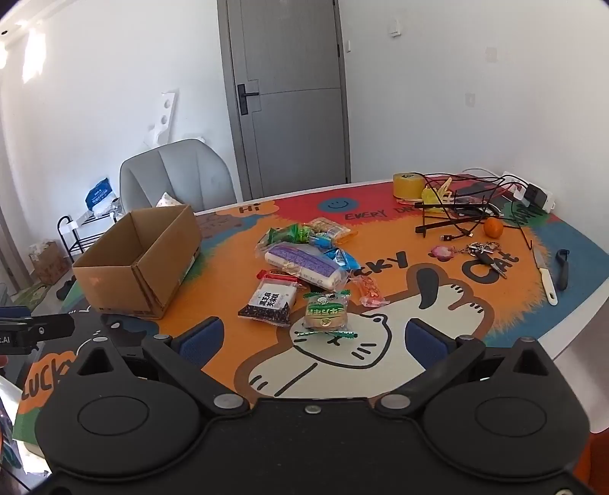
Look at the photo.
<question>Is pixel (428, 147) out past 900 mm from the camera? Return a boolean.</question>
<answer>True</answer>
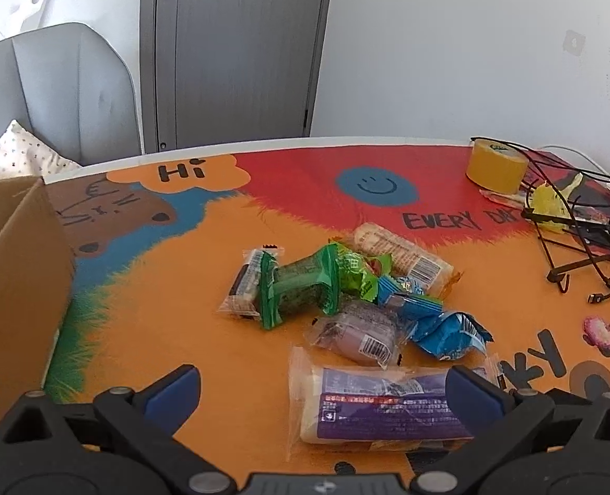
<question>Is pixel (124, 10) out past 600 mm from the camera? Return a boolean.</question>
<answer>True</answer>
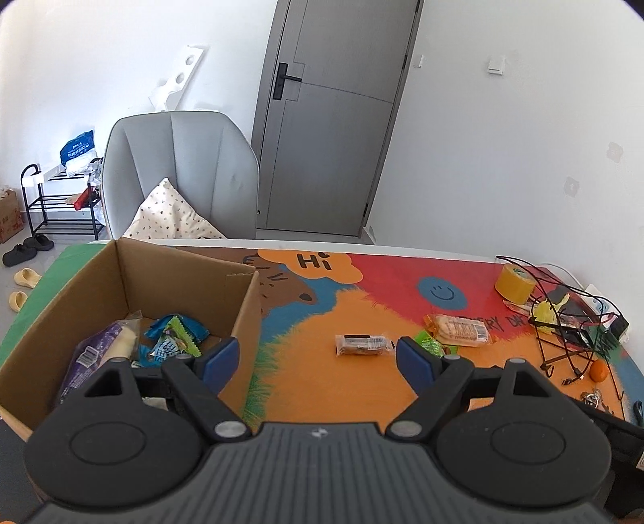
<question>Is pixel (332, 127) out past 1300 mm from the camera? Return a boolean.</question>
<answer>True</answer>
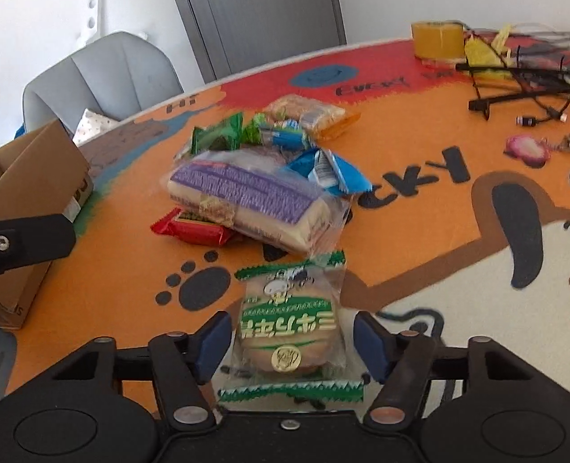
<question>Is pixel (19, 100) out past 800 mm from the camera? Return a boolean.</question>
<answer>True</answer>
